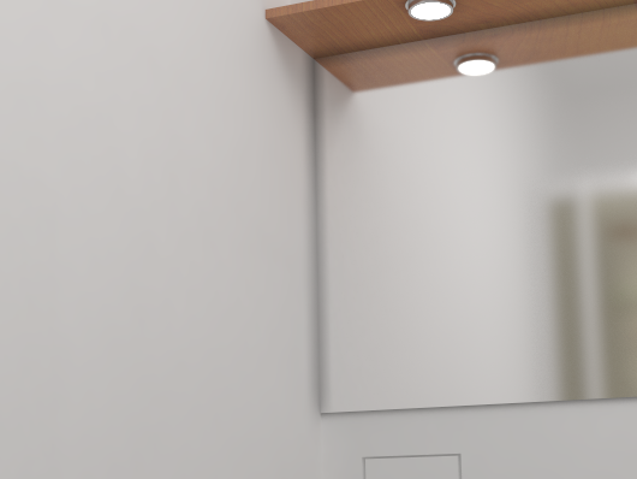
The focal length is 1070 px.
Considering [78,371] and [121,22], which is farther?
[121,22]

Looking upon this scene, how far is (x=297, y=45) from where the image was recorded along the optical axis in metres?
2.63

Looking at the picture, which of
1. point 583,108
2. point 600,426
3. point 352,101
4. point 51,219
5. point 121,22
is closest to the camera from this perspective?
point 51,219

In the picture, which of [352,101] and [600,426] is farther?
[352,101]

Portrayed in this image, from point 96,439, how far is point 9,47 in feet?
2.03

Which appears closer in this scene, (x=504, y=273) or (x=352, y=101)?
(x=504, y=273)

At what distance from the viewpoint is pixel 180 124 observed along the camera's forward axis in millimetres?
2085

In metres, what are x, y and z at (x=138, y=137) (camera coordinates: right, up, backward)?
(-0.32, 0.18, -1.95)

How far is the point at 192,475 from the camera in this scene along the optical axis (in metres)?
1.98

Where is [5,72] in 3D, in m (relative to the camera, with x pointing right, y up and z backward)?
(-0.46, 0.24, -1.64)

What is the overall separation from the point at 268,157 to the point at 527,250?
619 mm

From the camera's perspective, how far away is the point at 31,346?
1.62 meters

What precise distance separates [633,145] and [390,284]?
2.11 ft

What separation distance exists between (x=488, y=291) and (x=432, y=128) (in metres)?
0.42

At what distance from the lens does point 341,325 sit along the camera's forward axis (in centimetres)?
254

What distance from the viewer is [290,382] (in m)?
2.40

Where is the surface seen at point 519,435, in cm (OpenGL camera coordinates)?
(45, -43, -232)

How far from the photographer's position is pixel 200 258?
2.09 metres

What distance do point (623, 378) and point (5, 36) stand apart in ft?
4.59

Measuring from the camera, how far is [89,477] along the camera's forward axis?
1.70 meters

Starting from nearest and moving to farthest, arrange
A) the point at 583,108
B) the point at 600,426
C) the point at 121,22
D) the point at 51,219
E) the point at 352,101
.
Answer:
the point at 51,219
the point at 121,22
the point at 600,426
the point at 583,108
the point at 352,101

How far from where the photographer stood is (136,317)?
187 centimetres

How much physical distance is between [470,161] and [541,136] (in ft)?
0.57
